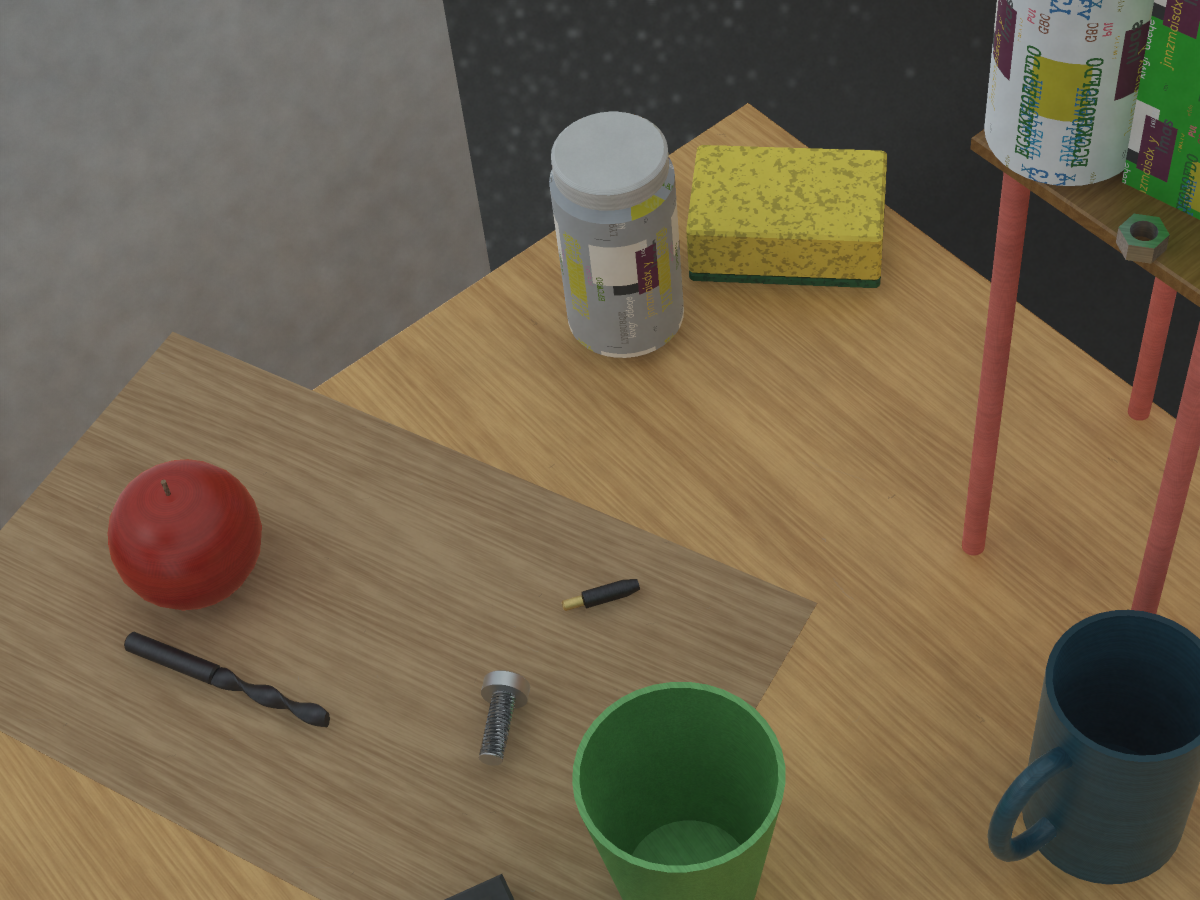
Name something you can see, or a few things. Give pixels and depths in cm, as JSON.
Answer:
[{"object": "nut", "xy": [1146, 230], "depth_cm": 76.3}, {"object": "plug", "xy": [602, 594], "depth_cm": 102.1}]

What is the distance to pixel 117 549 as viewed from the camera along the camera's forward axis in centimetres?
100.6

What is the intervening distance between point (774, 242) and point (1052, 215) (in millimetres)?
947

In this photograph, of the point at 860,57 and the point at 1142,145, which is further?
the point at 860,57

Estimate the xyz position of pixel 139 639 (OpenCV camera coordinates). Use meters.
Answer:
(-0.229, 0.094, 1.023)

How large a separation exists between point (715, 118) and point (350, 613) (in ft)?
3.871

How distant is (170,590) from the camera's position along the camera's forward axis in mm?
1002

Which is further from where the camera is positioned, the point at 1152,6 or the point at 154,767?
the point at 154,767

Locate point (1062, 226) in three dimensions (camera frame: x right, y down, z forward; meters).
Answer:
(0.447, -0.216, 1.983)

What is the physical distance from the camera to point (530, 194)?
206.4 cm

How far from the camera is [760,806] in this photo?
894 mm

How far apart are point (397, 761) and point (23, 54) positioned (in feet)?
1.919

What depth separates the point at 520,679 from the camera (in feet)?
3.219

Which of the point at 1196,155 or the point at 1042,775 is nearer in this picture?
the point at 1196,155

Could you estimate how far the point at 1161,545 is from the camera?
0.885 m

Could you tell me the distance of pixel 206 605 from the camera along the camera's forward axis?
1.023 metres

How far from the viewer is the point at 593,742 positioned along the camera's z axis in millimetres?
870

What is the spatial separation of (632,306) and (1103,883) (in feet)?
1.240
